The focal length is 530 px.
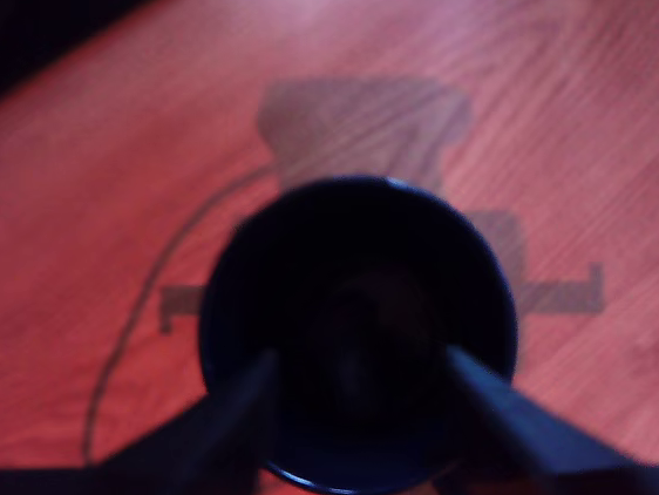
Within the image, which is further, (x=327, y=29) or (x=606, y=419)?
(x=327, y=29)

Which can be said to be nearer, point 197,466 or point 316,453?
point 197,466

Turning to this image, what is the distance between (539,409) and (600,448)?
0.047 feet

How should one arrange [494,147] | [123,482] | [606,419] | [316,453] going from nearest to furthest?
1. [123,482]
2. [316,453]
3. [606,419]
4. [494,147]

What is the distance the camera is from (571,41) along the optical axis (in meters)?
0.25

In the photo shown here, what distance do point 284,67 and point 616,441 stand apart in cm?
22.2

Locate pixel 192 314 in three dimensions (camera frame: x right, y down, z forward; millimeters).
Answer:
(-63, 31, 245)

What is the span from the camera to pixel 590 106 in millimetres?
242

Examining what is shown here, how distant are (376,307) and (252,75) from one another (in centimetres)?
13.0

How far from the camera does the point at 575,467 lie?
0.250 ft

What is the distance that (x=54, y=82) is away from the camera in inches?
10.79

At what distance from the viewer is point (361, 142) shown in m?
0.25

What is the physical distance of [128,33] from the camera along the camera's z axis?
274 millimetres

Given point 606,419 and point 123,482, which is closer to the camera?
point 123,482

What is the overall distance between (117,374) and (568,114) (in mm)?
236

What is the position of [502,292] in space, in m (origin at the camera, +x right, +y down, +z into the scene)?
(0.046, 0.012, 0.141)

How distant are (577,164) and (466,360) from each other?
15.6 cm

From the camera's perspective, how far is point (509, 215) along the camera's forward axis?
0.779 feet

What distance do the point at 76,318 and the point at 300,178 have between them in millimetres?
123

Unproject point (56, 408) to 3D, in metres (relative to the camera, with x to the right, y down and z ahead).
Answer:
(-0.124, 0.073, 0.244)

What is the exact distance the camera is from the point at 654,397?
21.9 cm

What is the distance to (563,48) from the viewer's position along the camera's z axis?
0.814ft

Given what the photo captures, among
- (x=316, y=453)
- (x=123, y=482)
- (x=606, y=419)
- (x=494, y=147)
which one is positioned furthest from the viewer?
(x=494, y=147)
